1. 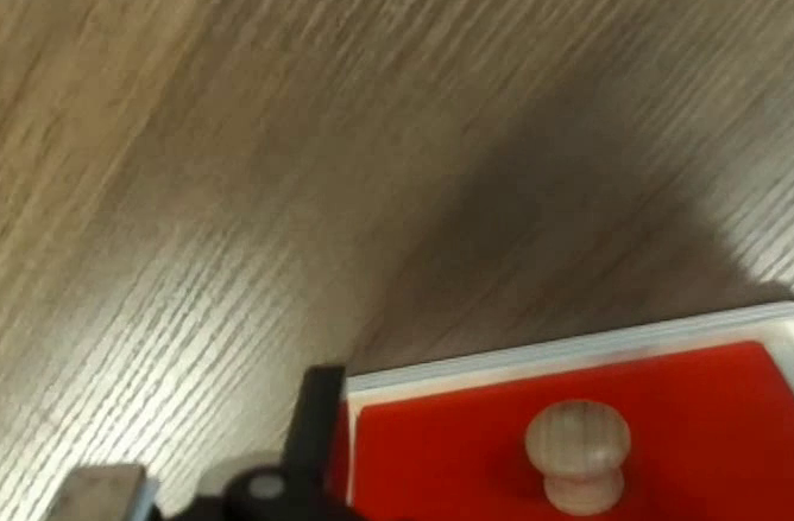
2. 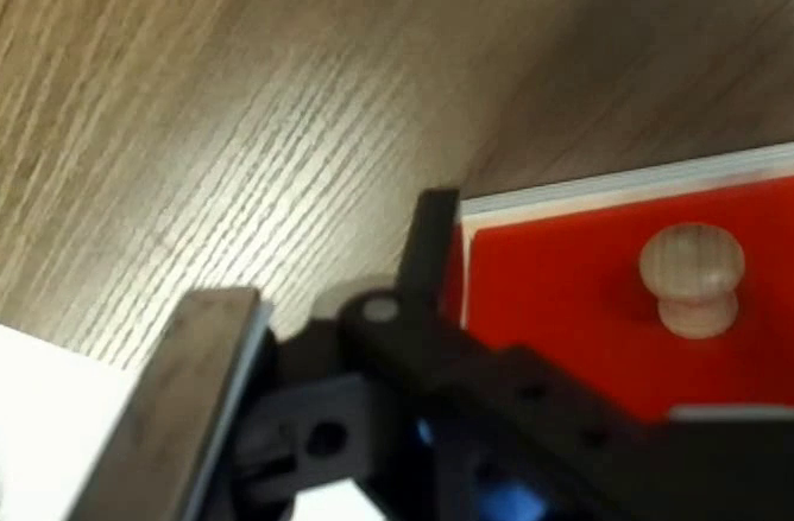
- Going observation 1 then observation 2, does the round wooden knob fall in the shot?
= no
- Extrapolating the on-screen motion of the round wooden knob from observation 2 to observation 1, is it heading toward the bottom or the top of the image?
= the bottom
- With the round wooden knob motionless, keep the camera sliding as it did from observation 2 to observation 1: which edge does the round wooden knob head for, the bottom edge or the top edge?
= the bottom edge
